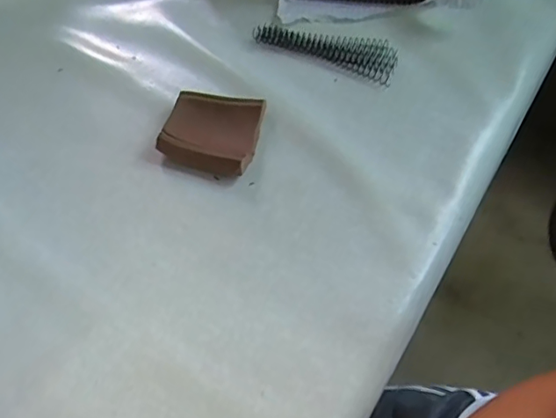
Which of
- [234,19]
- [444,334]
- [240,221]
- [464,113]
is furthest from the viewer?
[444,334]

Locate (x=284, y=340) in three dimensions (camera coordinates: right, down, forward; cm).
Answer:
(0.5, 10.1, 39.6)

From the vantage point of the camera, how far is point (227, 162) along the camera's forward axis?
1.527ft

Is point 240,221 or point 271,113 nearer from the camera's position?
point 240,221

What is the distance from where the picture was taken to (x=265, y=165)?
484 millimetres

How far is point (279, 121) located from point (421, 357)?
3.260 feet

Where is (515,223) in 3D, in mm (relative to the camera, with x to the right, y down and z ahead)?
(711, 42, 1529)

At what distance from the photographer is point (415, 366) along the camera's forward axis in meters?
1.312

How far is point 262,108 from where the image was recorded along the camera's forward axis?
1.634 feet

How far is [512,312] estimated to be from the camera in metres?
1.305

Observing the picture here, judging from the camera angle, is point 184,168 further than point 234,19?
No

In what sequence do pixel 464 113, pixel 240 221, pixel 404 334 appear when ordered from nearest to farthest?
pixel 404 334, pixel 240 221, pixel 464 113

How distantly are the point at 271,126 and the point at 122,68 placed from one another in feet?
0.605

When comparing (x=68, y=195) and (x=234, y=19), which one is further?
(x=234, y=19)

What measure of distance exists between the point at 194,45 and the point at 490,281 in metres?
1.039

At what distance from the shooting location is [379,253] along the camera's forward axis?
0.429 meters

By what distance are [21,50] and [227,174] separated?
1.004ft

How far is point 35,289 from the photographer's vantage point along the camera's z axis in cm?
42.5

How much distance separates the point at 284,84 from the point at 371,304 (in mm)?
251

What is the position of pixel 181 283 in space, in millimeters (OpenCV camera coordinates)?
(-81, 62, 426)

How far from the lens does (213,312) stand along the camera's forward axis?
41.1cm

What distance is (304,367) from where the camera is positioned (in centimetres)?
38.3

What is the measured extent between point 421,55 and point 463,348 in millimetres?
978
